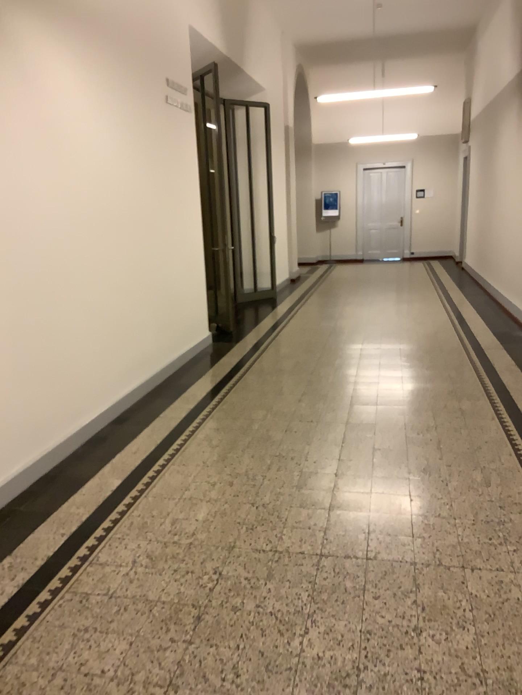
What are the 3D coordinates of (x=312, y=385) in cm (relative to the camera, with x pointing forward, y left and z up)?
(493, -44, -39)

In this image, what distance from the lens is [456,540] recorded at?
8.64 feet

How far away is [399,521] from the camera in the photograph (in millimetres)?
2805

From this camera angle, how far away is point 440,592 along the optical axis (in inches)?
90.2

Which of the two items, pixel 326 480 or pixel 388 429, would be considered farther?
pixel 388 429

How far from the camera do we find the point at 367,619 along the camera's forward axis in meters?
2.16

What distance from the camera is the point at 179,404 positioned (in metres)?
4.57

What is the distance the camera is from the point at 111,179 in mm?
4391

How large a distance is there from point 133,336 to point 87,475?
156 cm

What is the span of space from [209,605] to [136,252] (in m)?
3.20

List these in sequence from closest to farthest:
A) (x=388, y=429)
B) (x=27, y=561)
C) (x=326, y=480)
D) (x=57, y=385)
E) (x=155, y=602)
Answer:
(x=155, y=602), (x=27, y=561), (x=326, y=480), (x=57, y=385), (x=388, y=429)

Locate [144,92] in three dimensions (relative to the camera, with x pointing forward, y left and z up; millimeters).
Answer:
(4949, 980, 2098)

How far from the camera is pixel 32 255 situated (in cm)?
342

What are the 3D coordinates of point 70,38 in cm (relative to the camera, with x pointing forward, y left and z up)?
(381, 123, 197)

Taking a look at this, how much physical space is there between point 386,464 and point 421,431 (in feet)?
1.87

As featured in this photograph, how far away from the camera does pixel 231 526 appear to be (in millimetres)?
2822

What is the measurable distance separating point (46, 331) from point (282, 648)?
2335 mm

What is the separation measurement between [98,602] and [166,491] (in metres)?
0.92

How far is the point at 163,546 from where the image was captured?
8.81ft

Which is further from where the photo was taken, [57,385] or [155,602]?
[57,385]

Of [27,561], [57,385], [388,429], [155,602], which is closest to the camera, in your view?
[155,602]

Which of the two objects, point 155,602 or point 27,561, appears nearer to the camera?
point 155,602

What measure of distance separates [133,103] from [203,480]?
3.16 meters
